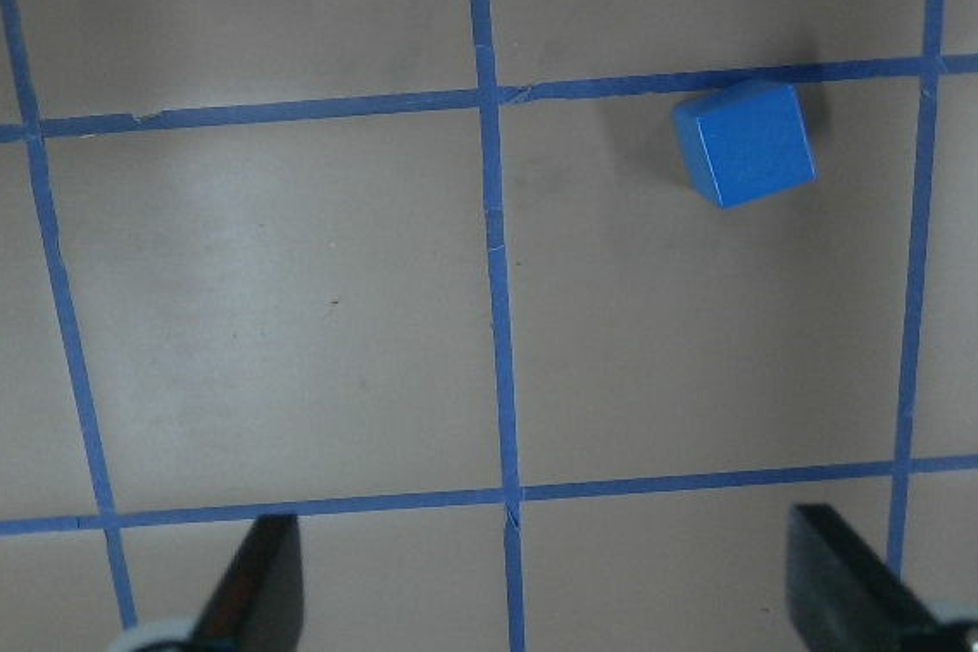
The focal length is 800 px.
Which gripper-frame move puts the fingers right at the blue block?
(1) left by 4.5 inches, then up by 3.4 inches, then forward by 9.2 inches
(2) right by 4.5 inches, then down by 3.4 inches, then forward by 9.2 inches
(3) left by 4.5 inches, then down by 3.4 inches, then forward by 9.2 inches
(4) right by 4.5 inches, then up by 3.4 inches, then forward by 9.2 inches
(4)

